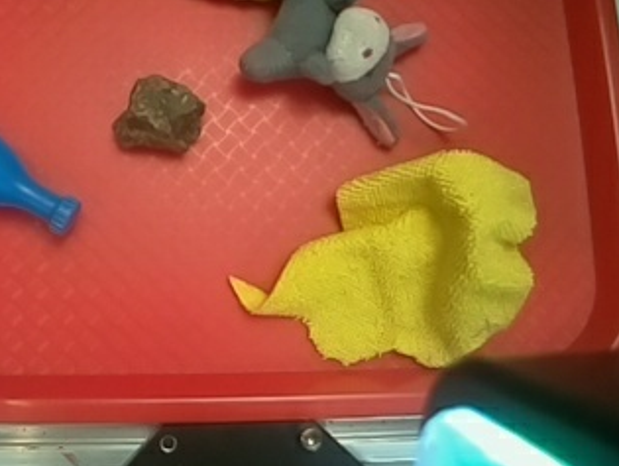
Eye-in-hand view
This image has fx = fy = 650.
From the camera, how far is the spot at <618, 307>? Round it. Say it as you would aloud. Thirty-one centimetres
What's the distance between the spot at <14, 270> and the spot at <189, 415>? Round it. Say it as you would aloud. Ten centimetres
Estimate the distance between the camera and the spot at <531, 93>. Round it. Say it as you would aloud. Thirty-two centimetres
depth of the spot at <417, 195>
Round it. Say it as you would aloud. Twenty-seven centimetres
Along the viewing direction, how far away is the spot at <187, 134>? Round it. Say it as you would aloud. Twenty-seven centimetres
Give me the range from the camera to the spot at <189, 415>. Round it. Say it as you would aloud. Twenty-seven centimetres
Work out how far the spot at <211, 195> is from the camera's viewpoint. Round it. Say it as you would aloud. Twenty-nine centimetres
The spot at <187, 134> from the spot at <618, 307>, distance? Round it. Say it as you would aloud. Twenty-one centimetres
